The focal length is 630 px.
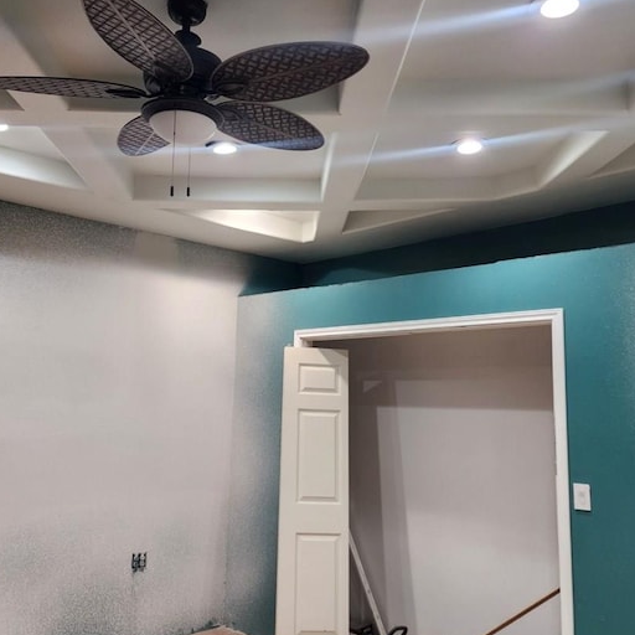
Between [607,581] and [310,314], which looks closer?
[607,581]

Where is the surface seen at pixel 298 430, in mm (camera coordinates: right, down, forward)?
(-126, 736, 4098)

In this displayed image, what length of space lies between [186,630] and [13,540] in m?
1.46

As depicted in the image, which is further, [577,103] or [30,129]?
[30,129]

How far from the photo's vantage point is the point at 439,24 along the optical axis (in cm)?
202

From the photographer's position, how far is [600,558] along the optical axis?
9.26 feet

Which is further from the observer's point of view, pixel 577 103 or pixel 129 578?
pixel 129 578

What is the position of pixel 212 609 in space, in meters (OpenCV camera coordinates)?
(-0.76, 2.10, 4.55)

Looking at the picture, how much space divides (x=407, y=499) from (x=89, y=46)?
3530mm

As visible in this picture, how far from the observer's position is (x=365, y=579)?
4.56 m

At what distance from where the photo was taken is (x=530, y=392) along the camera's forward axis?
3975mm

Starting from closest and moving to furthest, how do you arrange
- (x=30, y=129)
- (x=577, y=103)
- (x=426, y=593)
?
(x=577, y=103), (x=30, y=129), (x=426, y=593)

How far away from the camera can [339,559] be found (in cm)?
401

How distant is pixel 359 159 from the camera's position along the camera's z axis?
3006 mm

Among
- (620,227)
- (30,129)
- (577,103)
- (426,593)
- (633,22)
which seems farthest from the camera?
(426,593)

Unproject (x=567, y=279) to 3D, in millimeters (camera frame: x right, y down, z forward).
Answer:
(1199, -182, 3046)

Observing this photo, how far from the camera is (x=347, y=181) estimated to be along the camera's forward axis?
10.8 ft

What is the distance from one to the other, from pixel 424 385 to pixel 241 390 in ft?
4.47

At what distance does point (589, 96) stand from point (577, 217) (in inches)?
57.2

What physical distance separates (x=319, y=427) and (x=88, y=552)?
5.40ft

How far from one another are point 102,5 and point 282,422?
3189mm

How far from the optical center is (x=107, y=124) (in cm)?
260

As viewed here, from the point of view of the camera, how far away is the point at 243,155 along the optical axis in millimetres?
3297
